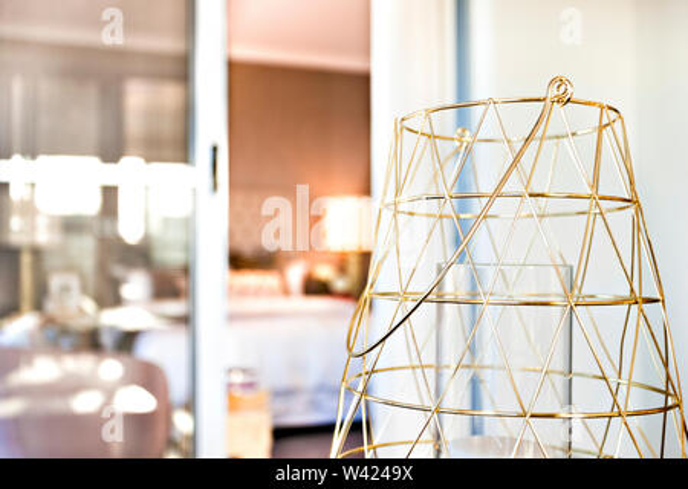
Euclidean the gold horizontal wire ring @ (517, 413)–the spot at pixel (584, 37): 41.1cm
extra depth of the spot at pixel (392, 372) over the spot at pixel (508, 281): 21.7cm
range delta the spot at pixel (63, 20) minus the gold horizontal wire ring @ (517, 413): 38.4cm
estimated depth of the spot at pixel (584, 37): 102.0cm
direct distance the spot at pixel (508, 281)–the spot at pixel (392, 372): 25.2cm
